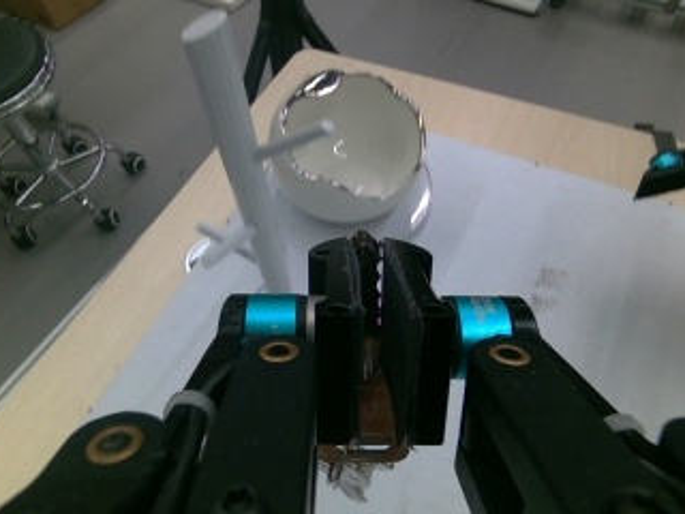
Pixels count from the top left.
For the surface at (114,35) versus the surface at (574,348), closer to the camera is the surface at (574,348).
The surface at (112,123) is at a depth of 147.1 centimeters.
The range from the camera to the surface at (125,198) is 129.8 centimeters.
